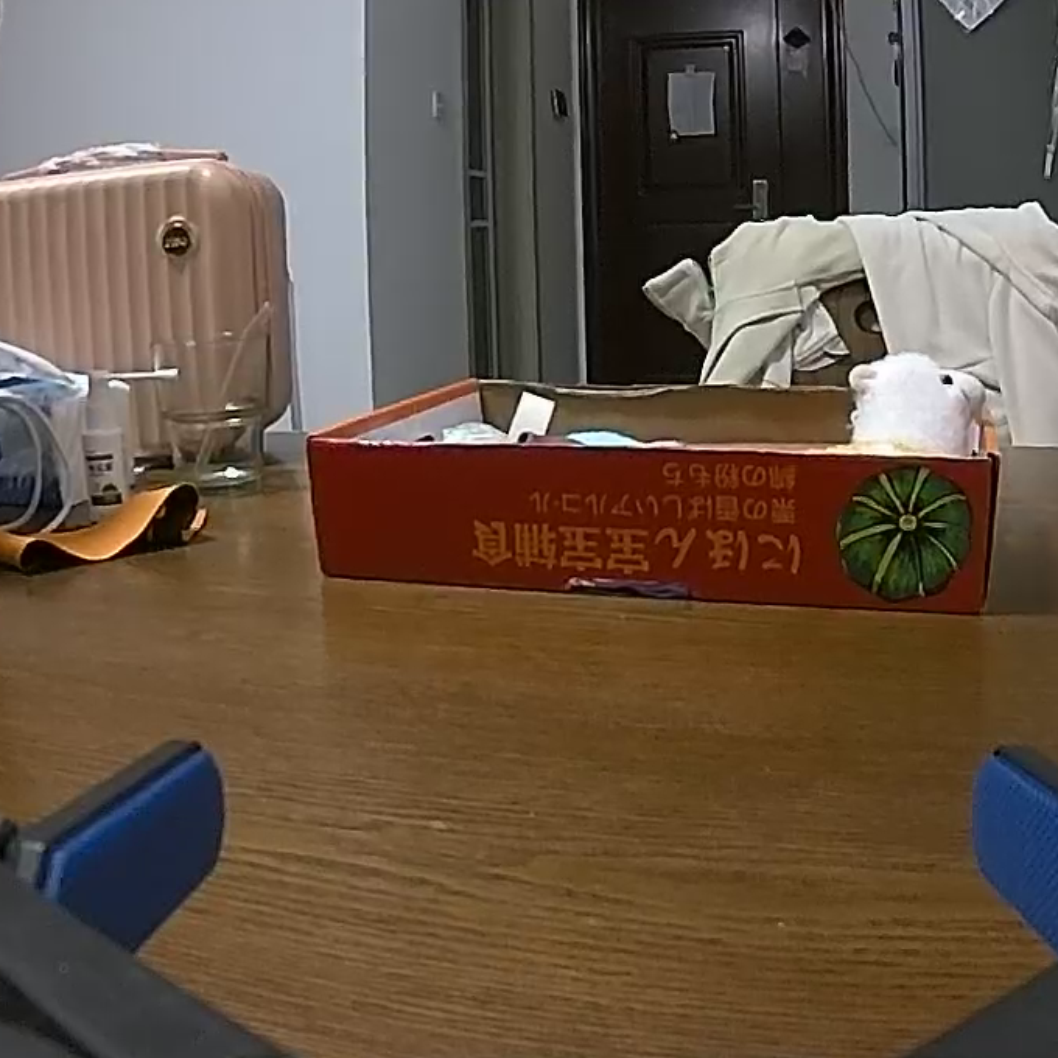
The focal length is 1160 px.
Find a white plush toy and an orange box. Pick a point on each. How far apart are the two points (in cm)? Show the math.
White plush toy: at (914, 408), depth ≈ 53.4 cm
Orange box: at (758, 507), depth ≈ 50.8 cm
Offset across the image ≈ 9.1 cm
Depth offset = 53.4 - 50.8 = 2.6 cm
Total distance = √(offset across the image² + depth offset²) = √(9.1² + 2.6²) = 9.5 cm
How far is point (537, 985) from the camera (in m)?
0.251
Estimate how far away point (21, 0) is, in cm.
311.5
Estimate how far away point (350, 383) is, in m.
3.177
